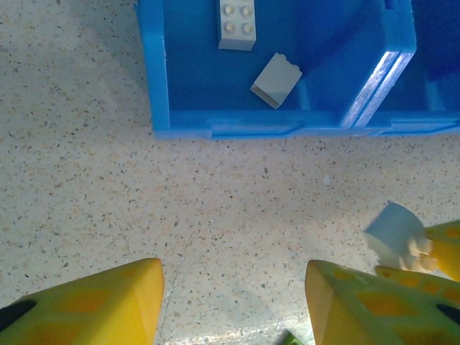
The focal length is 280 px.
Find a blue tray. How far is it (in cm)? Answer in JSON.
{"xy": [352, 47], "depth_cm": 19.5}
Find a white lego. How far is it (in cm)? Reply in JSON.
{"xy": [280, 75], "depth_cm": 25.4}
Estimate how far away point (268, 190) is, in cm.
26.2
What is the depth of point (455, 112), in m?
0.25
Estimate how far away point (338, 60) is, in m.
0.21
